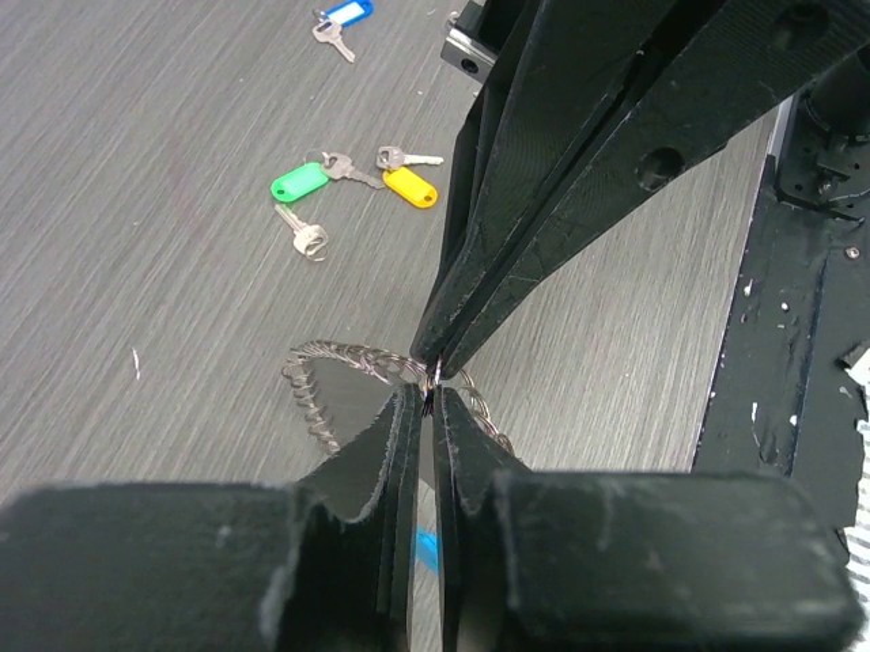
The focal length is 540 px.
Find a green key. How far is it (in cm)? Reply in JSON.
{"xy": [309, 177], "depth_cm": 41.1}
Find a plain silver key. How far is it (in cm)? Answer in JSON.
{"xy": [328, 30], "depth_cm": 46.9}
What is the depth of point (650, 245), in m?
0.406
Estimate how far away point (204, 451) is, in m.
0.343
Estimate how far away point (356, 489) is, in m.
0.076
